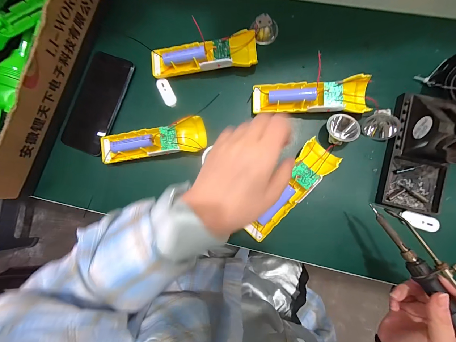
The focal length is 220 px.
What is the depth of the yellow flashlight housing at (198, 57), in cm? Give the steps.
Opposite edges: (151, 60), (256, 47)
Physical size ~ 16.4 cm
Size in the image = sqrt((256 - 151)**2 + (60 - 47)**2) = 106 px
Depth = focal length * physical size / size in the image = 220 * 16.4 / 106 = 34.0 cm
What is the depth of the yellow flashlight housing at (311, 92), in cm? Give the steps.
Opposite edges: (252, 95), (365, 93)
Physical size ~ 16.7 cm
Size in the image = sqrt((365 - 252)**2 + (95 - 93)**2) = 113 px
Depth = focal length * physical size / size in the image = 220 * 16.7 / 113 = 32.5 cm
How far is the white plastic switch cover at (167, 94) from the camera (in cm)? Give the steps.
Opposite edges: (159, 78), (173, 107)
Physical size ~ 5.1 cm
Size in the image = sqrt((173 - 159)**2 + (107 - 78)**2) = 32 px
Depth = focal length * physical size / size in the image = 220 * 5.1 / 32 = 35.1 cm
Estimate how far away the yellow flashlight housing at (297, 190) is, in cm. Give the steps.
Opposite edges: (327, 149), (253, 239)
Physical size ~ 16.6 cm
Size in the image = sqrt((327 - 253)**2 + (239 - 149)**2) = 117 px
Depth = focal length * physical size / size in the image = 220 * 16.6 / 117 = 31.2 cm
